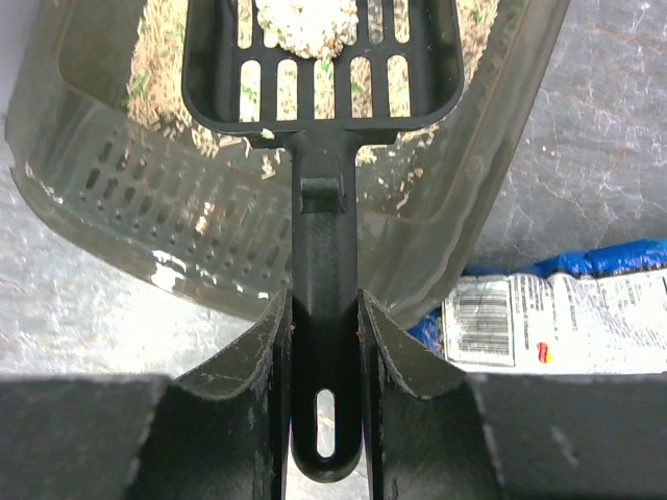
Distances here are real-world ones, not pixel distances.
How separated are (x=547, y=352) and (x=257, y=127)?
192 mm

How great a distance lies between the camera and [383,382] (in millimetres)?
78

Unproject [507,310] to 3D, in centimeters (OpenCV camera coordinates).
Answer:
(10.1, 3.5, 23.5)

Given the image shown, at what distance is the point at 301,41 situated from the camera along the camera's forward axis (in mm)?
161

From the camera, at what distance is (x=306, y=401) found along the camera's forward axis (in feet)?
0.414

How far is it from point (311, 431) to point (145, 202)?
146mm

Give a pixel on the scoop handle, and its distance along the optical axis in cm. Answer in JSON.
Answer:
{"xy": [323, 240], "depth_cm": 13.3}

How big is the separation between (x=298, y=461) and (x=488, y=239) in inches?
8.66

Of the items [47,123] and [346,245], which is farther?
[47,123]

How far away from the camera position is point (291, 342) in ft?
0.398

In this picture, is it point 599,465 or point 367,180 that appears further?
point 367,180

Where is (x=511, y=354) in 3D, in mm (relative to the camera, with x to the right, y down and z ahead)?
(101, 58, 228)

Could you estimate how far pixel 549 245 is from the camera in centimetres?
29.4

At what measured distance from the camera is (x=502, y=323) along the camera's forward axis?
23.3 centimetres

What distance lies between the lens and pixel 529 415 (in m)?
0.032

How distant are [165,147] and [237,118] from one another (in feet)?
0.240

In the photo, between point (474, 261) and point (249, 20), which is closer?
point (249, 20)

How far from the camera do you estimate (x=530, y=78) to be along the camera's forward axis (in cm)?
21.0
